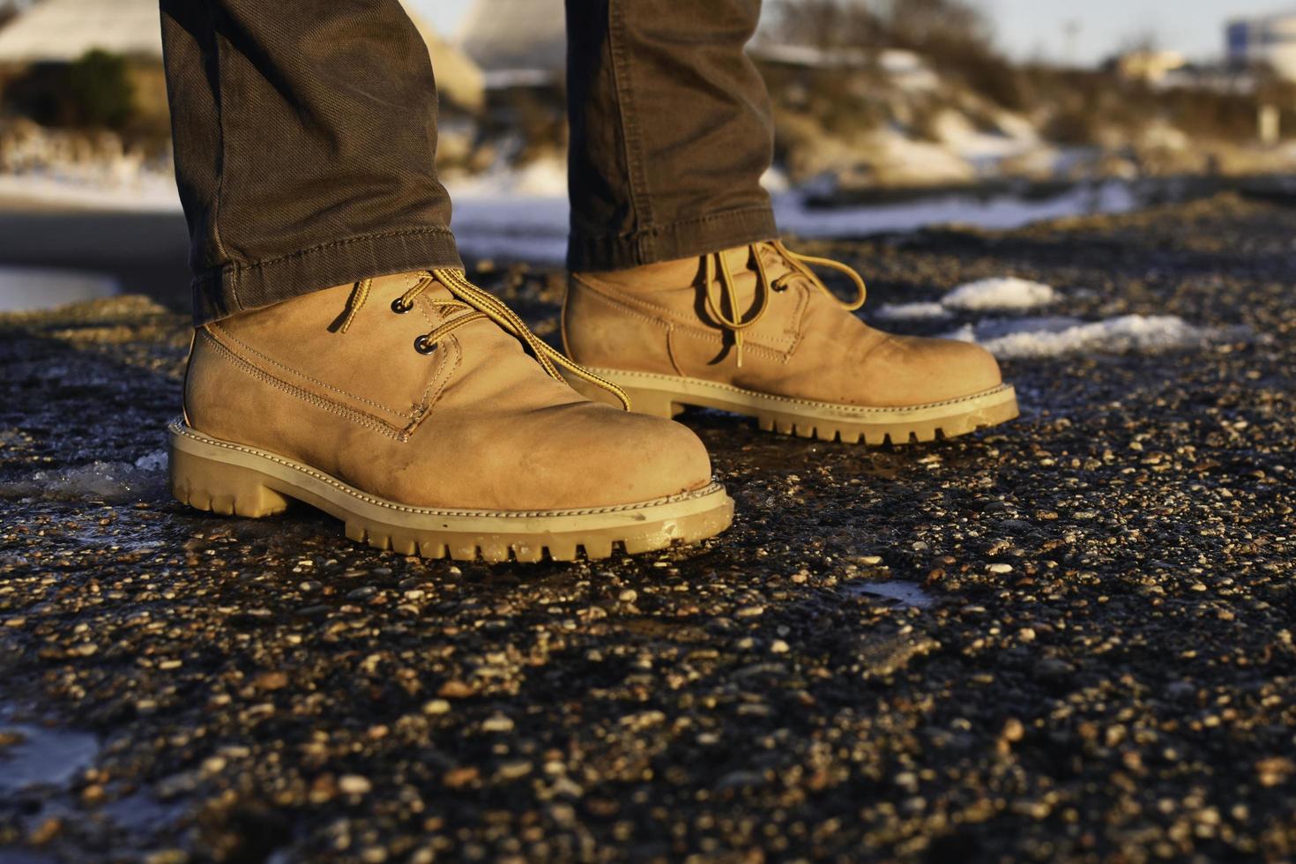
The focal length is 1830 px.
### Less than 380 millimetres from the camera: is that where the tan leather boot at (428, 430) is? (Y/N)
N

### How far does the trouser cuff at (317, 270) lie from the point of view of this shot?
954 millimetres

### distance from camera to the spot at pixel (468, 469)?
926 millimetres

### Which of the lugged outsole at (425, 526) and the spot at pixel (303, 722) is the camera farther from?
the lugged outsole at (425, 526)

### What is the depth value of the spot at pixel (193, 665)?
803 millimetres

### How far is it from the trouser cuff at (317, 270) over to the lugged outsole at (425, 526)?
148 millimetres

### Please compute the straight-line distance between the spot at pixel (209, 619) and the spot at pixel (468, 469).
153 millimetres

